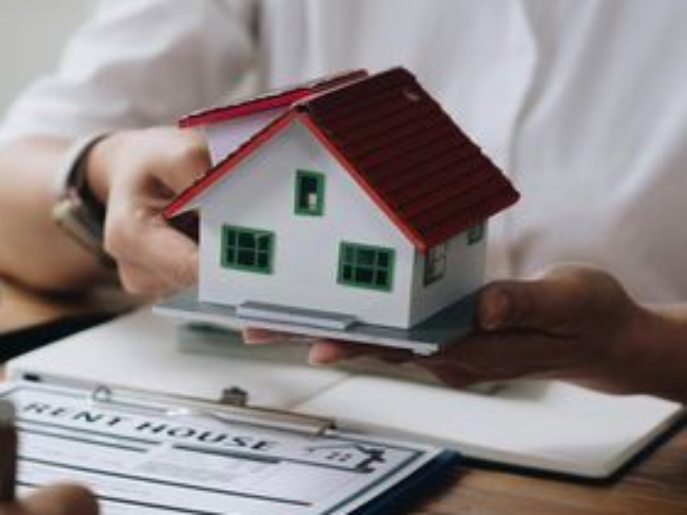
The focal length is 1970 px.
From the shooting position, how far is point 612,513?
106 centimetres

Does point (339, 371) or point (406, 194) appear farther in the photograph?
point (339, 371)

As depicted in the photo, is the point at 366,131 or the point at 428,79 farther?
the point at 428,79

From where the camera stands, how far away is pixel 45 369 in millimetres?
1248

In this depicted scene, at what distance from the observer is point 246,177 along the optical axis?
109 cm

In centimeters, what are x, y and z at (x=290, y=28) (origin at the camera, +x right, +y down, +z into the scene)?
(-4, -19, 167)

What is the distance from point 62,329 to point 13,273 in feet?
0.49

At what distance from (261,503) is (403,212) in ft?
0.56

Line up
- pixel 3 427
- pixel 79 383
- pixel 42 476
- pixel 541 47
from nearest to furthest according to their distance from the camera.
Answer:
pixel 3 427 < pixel 42 476 < pixel 79 383 < pixel 541 47

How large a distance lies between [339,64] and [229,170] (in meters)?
0.58

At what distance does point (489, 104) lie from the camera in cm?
162

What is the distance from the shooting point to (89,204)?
1386mm

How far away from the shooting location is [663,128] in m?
1.61

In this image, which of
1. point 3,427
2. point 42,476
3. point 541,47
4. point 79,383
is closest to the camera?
point 3,427

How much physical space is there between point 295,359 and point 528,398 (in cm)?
17

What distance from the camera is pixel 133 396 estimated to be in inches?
47.6

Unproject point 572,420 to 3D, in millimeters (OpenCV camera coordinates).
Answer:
(136, 97, 1186)

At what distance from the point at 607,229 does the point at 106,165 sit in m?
0.46

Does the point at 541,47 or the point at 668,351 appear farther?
the point at 541,47

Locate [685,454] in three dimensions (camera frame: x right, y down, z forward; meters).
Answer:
(0.20, 0.12, 1.18)

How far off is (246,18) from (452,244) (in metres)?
0.64

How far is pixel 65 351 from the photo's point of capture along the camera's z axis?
1.28m

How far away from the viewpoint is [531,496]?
108cm
